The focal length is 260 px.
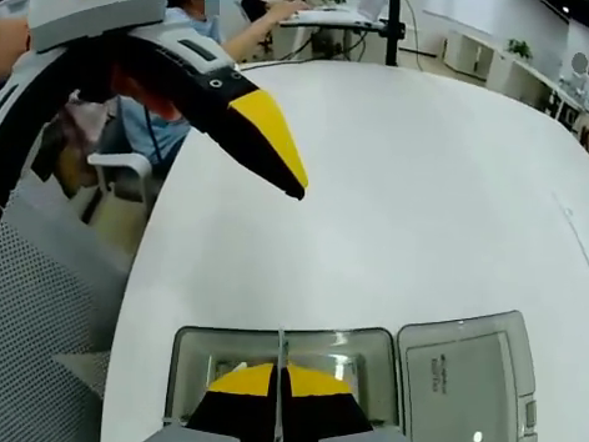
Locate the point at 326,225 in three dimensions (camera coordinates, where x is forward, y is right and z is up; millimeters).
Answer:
(224, 27, -4)

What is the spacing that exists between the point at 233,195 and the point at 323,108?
21.6 centimetres

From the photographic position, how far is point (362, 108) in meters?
0.376

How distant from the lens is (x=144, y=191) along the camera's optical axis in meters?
0.654

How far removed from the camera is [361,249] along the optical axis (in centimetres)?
20.8

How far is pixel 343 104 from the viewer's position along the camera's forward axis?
383mm

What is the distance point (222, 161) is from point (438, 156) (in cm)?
26.5

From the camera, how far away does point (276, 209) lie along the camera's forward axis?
23.8cm

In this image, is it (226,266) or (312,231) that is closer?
(226,266)

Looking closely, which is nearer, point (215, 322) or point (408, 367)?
point (408, 367)

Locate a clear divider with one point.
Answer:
(281, 348)

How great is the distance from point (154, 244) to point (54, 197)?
0.341 ft

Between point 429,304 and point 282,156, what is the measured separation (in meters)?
0.156

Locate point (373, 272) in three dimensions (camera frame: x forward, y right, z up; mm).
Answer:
(194, 61, -39)

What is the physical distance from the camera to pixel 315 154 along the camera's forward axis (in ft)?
0.960

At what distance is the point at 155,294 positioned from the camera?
183mm

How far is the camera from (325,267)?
198 mm
